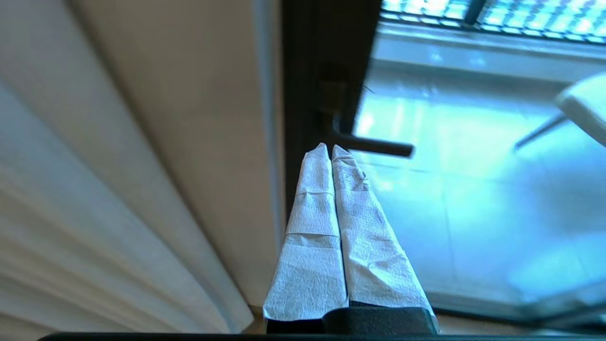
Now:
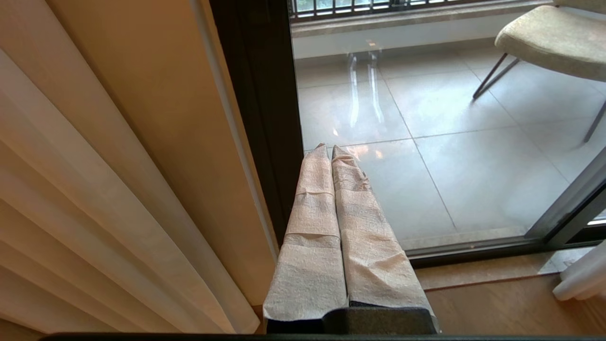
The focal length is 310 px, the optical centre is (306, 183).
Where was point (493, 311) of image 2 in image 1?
out of view
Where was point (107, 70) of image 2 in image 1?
[180, 166]
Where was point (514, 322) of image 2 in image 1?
out of view
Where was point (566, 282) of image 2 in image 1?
out of view
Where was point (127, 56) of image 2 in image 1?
[201, 162]
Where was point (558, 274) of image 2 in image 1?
out of view
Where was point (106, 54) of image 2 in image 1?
[182, 157]
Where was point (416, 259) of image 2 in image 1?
hidden
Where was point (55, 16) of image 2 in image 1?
[148, 131]
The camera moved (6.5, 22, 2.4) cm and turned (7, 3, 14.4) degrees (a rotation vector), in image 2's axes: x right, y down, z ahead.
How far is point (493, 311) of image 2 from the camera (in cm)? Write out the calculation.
Match in image 1: out of view, so can't triangulate
Depth by eye ≈ 111.1 cm
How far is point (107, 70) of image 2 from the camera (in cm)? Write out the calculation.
Match in image 1: (180, 166)
Lens distortion: small
Without the rotation = (180, 166) rotated by (-7, -3, -14.4) degrees = (164, 239)
Parallax in y = 239 − 70 = 169 px
Pixels from centre = 239 − 183 = 56 px
Depth = (focal length × move down − pixels from centre × move ahead) / parallax = (310 × 22 − 56 × 2.4) / 169 = (6820 − 134.4) / 169 = 6685.6 / 169 = 39.6 cm
